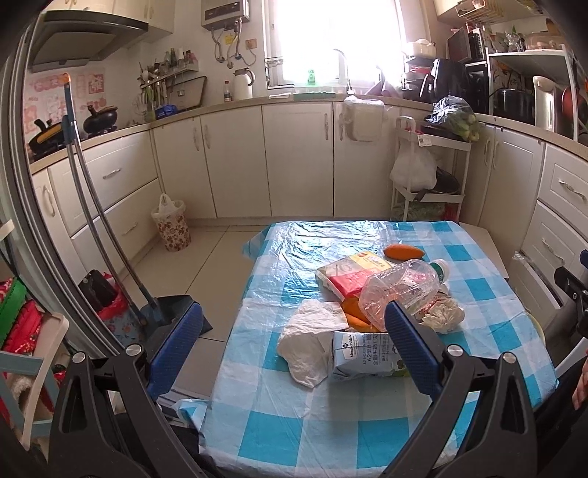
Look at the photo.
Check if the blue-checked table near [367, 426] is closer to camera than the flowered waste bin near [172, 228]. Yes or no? Yes.
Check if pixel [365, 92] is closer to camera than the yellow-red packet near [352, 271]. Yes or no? No.
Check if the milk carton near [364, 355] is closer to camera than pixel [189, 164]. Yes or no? Yes.
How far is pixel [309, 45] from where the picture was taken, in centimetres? 126.0cm.
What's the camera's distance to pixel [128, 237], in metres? 1.032m.
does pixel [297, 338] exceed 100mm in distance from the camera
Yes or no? Yes.
